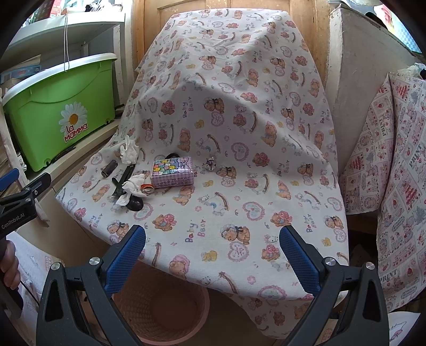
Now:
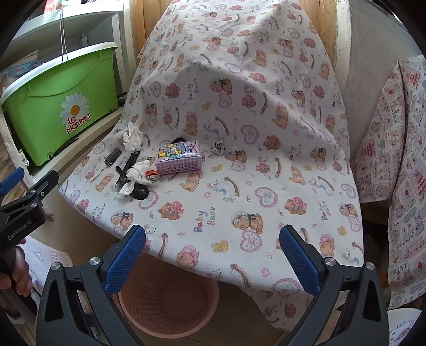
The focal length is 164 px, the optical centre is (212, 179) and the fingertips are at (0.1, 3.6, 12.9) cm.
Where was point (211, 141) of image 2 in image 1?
[203, 158]
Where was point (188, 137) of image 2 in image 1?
[181, 152]
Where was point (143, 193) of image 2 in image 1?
[138, 204]
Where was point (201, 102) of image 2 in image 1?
[195, 120]
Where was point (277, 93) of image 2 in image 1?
[267, 112]
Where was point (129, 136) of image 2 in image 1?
[126, 150]
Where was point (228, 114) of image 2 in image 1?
[220, 131]
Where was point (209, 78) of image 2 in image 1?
[202, 97]
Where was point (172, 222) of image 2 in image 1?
[165, 233]
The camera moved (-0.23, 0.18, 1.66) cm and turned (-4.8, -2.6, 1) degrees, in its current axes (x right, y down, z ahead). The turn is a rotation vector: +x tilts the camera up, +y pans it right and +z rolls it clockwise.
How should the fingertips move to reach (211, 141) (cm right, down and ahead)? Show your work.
In image 1: (203, 158)
Lens distortion: small
With the camera's turn undone = (203, 158) rotated by (4.8, 2.6, -1) degrees = (210, 144)
Shift in y = 144 - 141 = 3 px, too small to triangulate
Estimated depth ≈ 29.4 cm
Right of the camera = (x - centre x) * depth / focal length = (211 - 212) * 29.4 / 164 = -0.2 cm
Down from the camera = (y - centre y) * depth / focal length = (141 - 179) * 29.4 / 164 = -6.8 cm
From the fingertips = (right, down, depth) - fingertips = (-0.2, -6.8, 29.4) - (0.1, 3.6, 12.9) = (-0.3, -10.4, 16.5) cm
Between the fingers? no
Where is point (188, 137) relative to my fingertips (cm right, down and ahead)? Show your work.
In image 1: (181, 152)
Lens distortion: small
With the camera's turn undone = (181, 152) rotated by (4.8, 2.6, -1) degrees = (188, 138)
Shift in y = 138 - 137 = 1 px, too small to triangulate
Estimated depth ≈ 30.2 cm
Right of the camera ≈ -4.6 cm
Down from the camera ≈ -8.0 cm
From the fingertips = (right, down, depth) - fingertips = (-4.6, -8.0, 30.2) - (0.1, 3.6, 12.9) = (-4.7, -11.6, 17.3) cm
Between the fingers? no
